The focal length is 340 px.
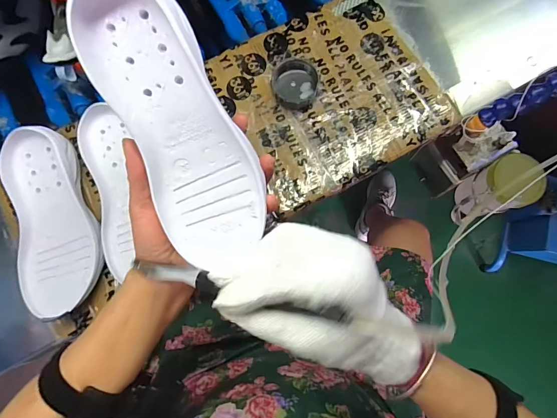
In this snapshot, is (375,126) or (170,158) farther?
(375,126)

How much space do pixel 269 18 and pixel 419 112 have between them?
27.2 cm

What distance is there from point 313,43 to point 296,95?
0.272 ft

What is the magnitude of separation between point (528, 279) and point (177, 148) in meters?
1.65

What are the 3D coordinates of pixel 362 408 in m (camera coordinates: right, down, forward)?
(0.104, 0.243, 0.403)

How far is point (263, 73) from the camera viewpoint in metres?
0.46

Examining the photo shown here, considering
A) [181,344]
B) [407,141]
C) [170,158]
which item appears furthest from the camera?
[181,344]

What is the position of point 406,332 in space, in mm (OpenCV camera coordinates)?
(97, 93, 246)

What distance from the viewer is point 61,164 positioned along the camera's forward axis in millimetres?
430

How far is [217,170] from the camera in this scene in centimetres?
28.4

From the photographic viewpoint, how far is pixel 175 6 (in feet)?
0.79

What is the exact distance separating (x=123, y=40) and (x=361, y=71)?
31.1 cm

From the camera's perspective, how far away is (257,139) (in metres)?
0.44

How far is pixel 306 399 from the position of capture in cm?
36.6

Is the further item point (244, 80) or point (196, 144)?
point (244, 80)

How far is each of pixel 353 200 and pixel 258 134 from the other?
0.74 meters

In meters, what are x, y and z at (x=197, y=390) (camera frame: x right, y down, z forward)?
(-0.100, 0.226, 0.430)

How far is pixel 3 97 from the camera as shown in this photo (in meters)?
0.51

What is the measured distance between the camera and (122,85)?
0.824 ft

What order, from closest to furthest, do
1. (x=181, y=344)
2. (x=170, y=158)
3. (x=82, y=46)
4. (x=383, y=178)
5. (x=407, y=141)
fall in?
(x=82, y=46) < (x=170, y=158) < (x=407, y=141) < (x=181, y=344) < (x=383, y=178)

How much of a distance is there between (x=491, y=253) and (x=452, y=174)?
76.5 cm

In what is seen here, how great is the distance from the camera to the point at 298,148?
43.7 cm

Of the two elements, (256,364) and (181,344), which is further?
(181,344)
